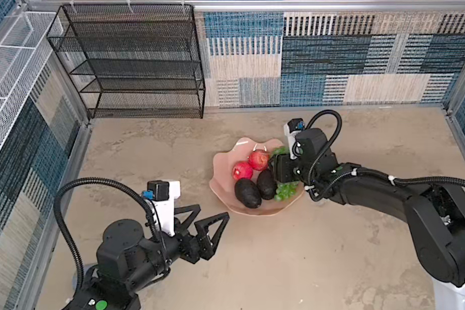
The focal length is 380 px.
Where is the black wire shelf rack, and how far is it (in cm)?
(120, 61), 112.4 cm
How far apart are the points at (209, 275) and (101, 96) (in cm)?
63.7
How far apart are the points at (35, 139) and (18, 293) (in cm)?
37.9
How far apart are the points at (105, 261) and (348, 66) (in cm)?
89.3
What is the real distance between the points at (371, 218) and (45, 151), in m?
0.892
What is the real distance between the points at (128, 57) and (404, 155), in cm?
85.6
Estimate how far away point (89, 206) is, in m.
1.027
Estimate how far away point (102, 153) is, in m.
1.136
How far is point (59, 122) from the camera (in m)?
1.131
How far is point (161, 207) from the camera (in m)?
0.636
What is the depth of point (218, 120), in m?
1.220
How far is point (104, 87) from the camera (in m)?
1.164
